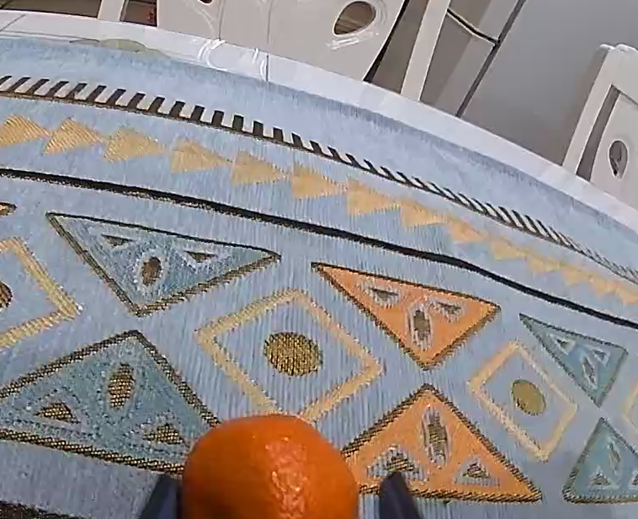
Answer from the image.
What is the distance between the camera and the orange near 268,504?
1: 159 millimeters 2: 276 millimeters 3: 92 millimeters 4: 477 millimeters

3

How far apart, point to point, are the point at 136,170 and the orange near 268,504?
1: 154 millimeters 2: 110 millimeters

1

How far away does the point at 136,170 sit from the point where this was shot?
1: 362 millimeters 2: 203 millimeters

2

